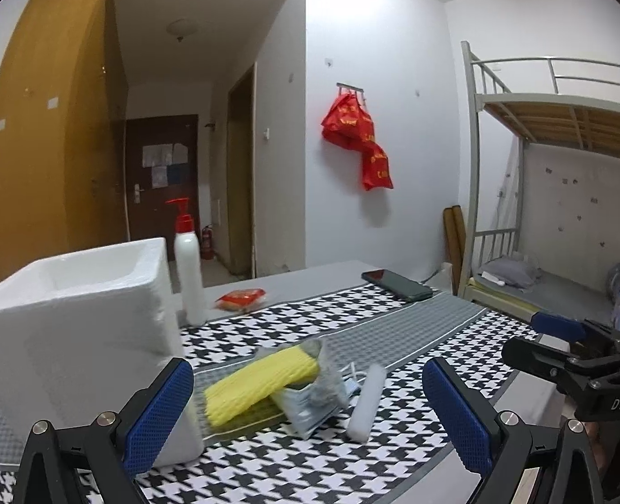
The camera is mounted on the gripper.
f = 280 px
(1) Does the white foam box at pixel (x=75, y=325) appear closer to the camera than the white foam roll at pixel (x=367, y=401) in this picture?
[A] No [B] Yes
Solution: B
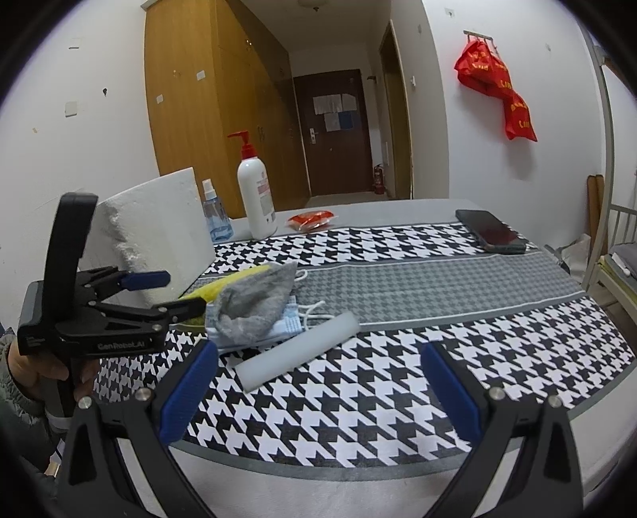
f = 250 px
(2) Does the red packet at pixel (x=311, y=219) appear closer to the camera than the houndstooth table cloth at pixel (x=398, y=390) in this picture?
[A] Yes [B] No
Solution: B
